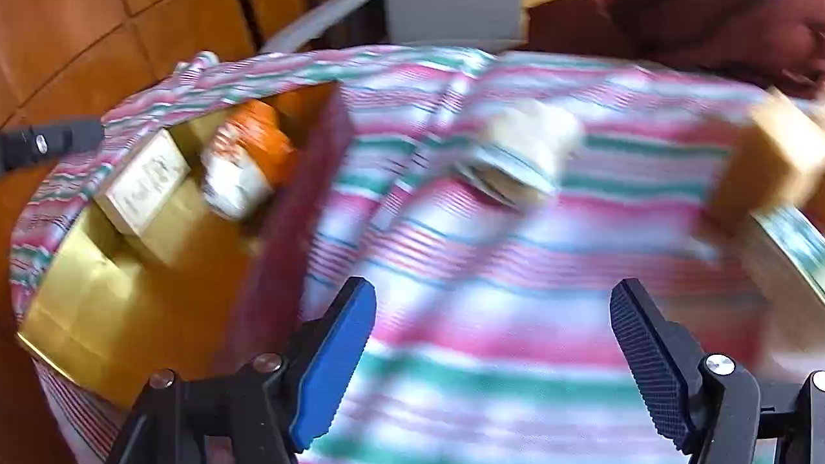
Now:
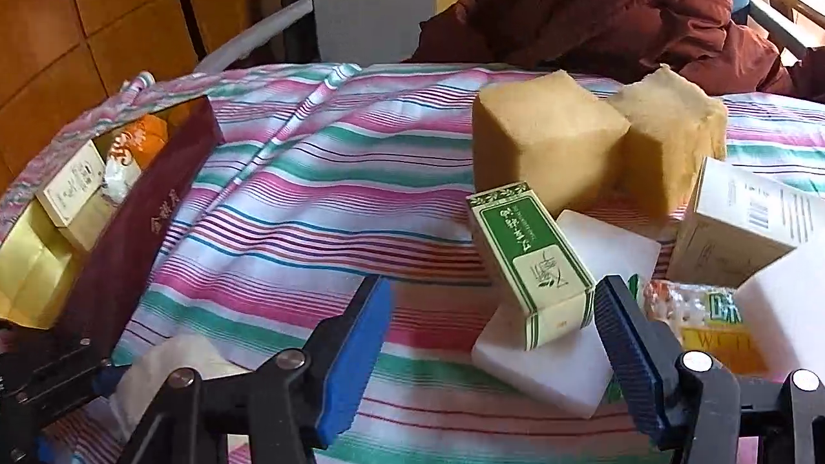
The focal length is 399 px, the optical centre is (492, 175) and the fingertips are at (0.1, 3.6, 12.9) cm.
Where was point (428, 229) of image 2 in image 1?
[666, 246]
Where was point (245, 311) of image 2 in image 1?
[492, 353]
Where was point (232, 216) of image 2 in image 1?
[427, 234]
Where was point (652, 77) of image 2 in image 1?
out of view
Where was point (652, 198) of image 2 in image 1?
out of view
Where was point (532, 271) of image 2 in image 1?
out of view
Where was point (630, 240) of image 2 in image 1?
out of view
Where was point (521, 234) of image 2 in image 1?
[812, 255]
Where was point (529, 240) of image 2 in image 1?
[819, 260]
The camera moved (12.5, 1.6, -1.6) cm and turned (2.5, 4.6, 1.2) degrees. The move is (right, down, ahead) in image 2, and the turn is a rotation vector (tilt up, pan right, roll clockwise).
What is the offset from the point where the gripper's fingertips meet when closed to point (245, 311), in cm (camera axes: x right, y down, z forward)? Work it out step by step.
Match in image 1: (492, 353)
Lens distortion: too large to triangulate
Depth ≈ 18.5 cm
Right of the camera ≈ -14.0 cm
Down from the camera ≈ 7.7 cm
From the fingertips = (right, down, depth) - fingertips = (-14.0, 7.7, 18.5) - (0.1, 3.6, 12.9) = (-14.1, 4.1, 5.6) cm
If I closed now, would that point be between the fingertips? no
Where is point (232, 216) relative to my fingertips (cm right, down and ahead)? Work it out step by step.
Match in image 1: (427, 234)
Lens distortion: too large to triangulate
Depth ≈ 23.2 cm
Right of the camera ≈ -17.9 cm
Down from the camera ≈ 2.8 cm
From the fingertips = (right, down, depth) - fingertips = (-17.9, 2.8, 23.2) - (0.1, 3.6, 12.9) = (-18.0, -0.8, 10.3) cm
If I closed now, would that point be between the fingertips? no
